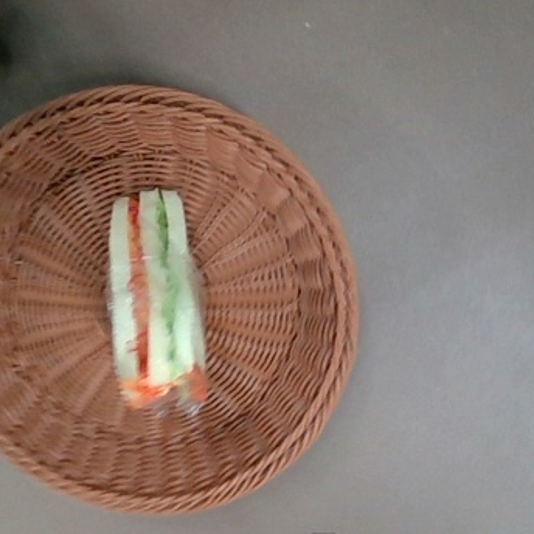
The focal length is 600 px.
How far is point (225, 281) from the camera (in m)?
0.429
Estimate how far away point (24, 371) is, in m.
0.458
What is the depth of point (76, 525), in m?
0.503
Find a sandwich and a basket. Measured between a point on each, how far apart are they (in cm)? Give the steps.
Sandwich: pixel (154, 305), depth ≈ 34.9 cm
Basket: pixel (24, 393), depth ≈ 45.5 cm
Gap in the image plane ≈ 12.9 cm
Depth gap = 45.5 - 34.9 = 10.6 cm
Total distance = √(gap in the image plane² + depth gap²) = √(12.9² + 10.6²) = 16.7 cm
